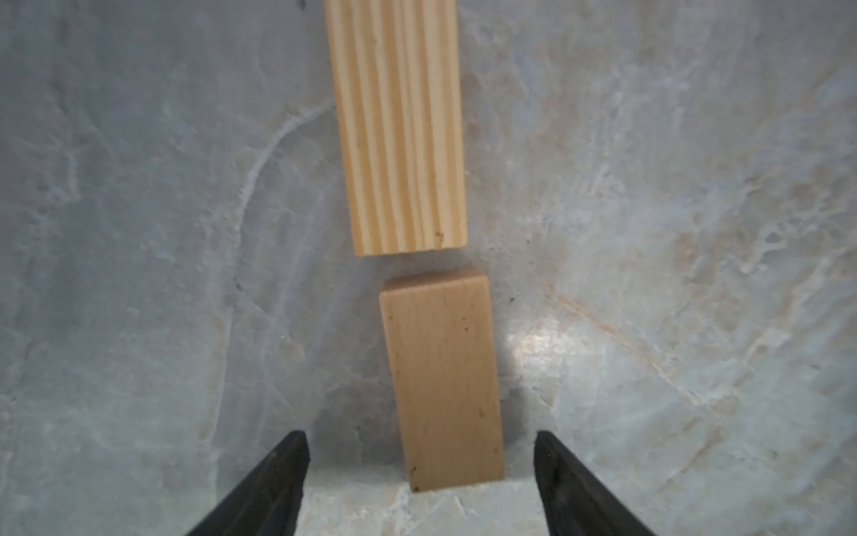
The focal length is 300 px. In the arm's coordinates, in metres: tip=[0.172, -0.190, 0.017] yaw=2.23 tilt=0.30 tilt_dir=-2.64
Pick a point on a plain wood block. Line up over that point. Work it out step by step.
Plain wood block: pixel (443, 376)
Spot straight below the gripper: (422, 442)
Offset right in the image ≈ 0.005 m
Offset up in the image ≈ 0.026 m
Image right, in the arm's axes = (cos(yaw), sin(yaw)) = (cos(2.23), sin(2.23)) = (-0.612, 0.790)
Image up, in the arm's axes = (-sin(yaw), cos(yaw)) = (-0.790, -0.612)
Move = offset right * image right + offset up * image up = 0.005 * (-0.612, 0.790) + 0.026 * (-0.790, -0.612) = (-0.024, -0.012) m
New position = tip + move = (0.172, -0.190) + (-0.024, -0.012) = (0.148, -0.202) m
Distance to move = sqrt((-0.024)^2 + (-0.012)^2) = 0.027 m
Lined up to begin with (within 0.02 m)? 0.027 >= 0.02, so no
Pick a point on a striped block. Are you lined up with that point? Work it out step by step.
Striped block: pixel (400, 126)
Spot straight below the gripper: (422, 442)
Offset right in the image ≈ -0.005 m
Offset up in the image ≈ 0.085 m
Image right, in the arm's axes = (cos(yaw), sin(yaw)) = (cos(2.23), sin(2.23)) = (-0.612, 0.790)
Image up, in the arm's axes = (-sin(yaw), cos(yaw)) = (-0.790, -0.612)
Move = offset right * image right + offset up * image up = -0.005 * (-0.612, 0.790) + 0.085 * (-0.790, -0.612) = (-0.064, -0.056) m
New position = tip + move = (0.172, -0.190) + (-0.064, -0.056) = (0.108, -0.246) m
Distance to move = sqrt((-0.064)^2 + (-0.056)^2) = 0.085 m
Lined up (within 0.02 m)? 0.085 >= 0.02, so no
